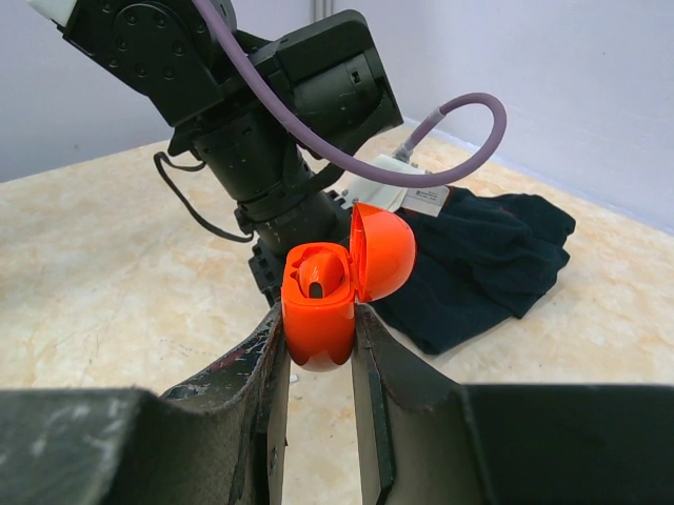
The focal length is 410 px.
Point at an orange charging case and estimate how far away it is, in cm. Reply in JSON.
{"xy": [326, 278], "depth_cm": 11.7}
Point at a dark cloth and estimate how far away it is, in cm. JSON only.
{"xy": [492, 255], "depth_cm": 38.9}
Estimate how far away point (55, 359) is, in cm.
35.5
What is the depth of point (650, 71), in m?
0.499
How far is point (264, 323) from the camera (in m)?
0.123
